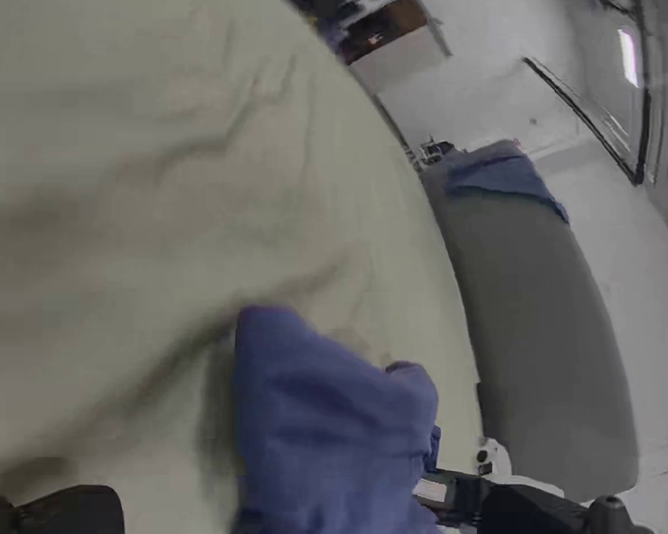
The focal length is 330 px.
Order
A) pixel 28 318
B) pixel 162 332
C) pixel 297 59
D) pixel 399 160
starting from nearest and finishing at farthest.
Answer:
1. pixel 28 318
2. pixel 162 332
3. pixel 297 59
4. pixel 399 160

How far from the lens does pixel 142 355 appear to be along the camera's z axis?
0.351ft

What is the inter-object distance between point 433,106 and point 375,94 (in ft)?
4.589

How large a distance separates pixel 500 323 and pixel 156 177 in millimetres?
1094

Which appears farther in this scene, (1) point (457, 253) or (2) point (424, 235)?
(1) point (457, 253)

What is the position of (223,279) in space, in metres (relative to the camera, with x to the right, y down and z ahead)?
(-0.058, 0.006, 0.164)

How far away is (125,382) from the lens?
0.317ft

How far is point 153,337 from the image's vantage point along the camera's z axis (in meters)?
0.115

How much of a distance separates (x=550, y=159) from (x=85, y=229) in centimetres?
874.0

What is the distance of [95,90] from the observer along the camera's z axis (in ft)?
0.435

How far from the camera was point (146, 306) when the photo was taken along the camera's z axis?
11.8 cm

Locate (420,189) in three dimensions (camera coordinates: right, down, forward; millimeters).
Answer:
(350, -320, 1287)

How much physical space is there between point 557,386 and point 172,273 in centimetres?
106.4

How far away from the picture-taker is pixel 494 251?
1.141 metres

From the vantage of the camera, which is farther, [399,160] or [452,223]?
[452,223]

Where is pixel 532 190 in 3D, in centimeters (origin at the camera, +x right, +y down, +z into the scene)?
(78.5, -33.2, 114.9)

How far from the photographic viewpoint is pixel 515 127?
24.060ft

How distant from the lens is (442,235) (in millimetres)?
1307

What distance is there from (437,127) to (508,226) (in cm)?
745.0

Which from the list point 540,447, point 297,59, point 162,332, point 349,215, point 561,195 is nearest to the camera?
point 162,332

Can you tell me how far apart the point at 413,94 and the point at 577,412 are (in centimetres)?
759.6

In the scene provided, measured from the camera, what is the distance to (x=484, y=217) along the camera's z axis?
123.0 centimetres

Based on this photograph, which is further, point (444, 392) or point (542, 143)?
point (542, 143)
